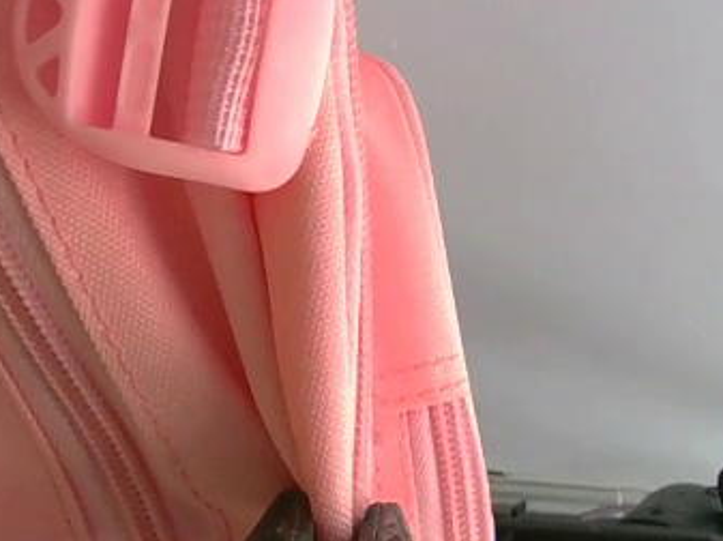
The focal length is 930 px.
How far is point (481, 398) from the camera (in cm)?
87.7
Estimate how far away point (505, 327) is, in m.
0.814
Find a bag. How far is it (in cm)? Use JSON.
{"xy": [9, 301], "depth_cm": 13.9}
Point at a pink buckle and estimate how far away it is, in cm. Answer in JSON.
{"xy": [174, 11], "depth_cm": 12.7}
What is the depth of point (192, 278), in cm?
14.3
